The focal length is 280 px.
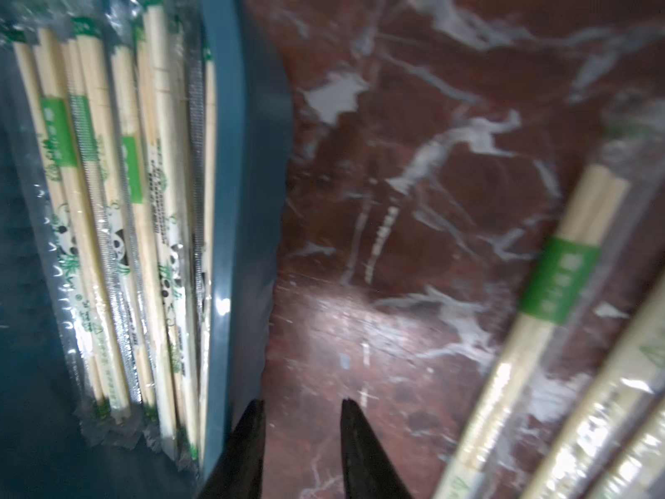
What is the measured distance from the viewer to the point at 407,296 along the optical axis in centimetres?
12.0

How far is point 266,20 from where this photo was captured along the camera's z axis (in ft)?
0.330

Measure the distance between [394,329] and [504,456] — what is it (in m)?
0.073

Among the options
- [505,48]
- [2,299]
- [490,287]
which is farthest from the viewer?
[2,299]

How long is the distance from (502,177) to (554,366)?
0.072 m

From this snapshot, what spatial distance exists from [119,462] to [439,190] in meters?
0.219

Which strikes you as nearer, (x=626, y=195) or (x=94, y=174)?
(x=626, y=195)

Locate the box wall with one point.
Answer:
(243,173)

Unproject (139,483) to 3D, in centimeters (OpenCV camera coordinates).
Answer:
(-11.0, 12.5, 14.7)

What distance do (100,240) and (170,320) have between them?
5.4 cm

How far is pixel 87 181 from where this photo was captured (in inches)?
4.90

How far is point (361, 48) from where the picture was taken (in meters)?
0.098

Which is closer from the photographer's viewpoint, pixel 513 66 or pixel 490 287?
pixel 513 66

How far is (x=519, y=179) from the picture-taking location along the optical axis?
4.00 inches

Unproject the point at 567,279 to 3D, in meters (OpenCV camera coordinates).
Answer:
(0.077, 0.009, 0.102)

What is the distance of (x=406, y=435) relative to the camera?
141mm

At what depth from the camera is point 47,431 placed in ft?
0.474

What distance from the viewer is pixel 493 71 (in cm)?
9.4
